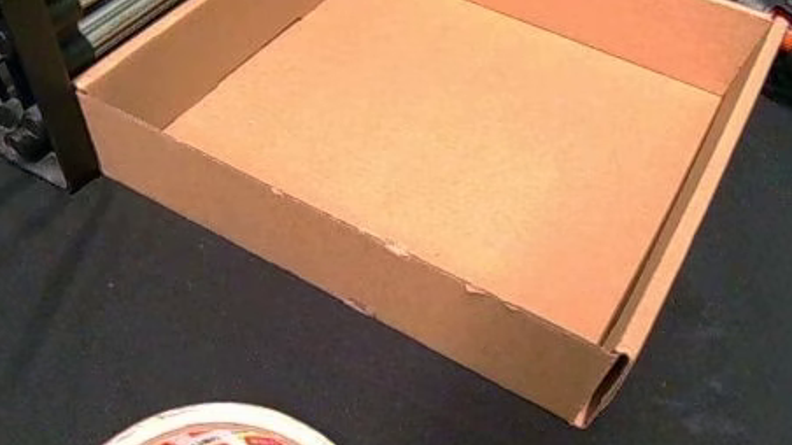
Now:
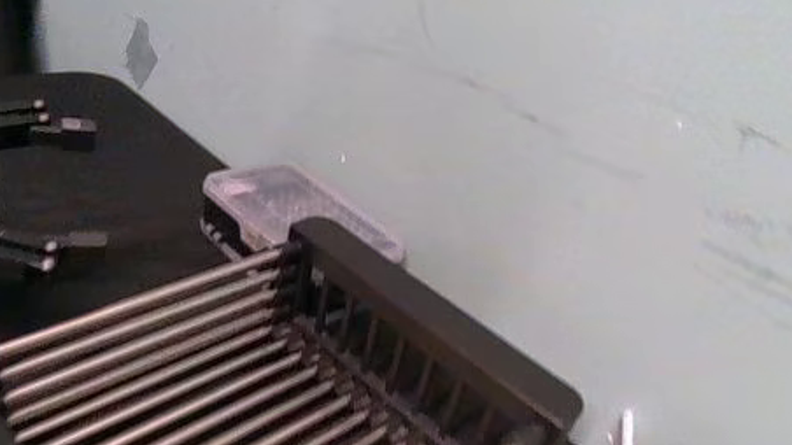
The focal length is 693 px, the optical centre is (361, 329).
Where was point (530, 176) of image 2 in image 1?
out of view
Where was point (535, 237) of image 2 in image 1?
out of view
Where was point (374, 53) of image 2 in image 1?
out of view
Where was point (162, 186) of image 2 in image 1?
out of view
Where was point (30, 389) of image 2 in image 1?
out of view
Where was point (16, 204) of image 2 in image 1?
out of view
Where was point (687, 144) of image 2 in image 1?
out of view
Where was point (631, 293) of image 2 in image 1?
out of view
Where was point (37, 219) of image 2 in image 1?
out of view
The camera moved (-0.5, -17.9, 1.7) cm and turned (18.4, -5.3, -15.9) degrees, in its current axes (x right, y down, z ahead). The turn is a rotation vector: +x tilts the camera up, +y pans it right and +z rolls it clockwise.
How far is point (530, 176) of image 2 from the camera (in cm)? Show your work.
In image 1: out of view, so can't triangulate
Depth ≈ 43.4 cm
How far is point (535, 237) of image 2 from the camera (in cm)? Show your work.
In image 1: out of view, so can't triangulate
Depth ≈ 44.5 cm
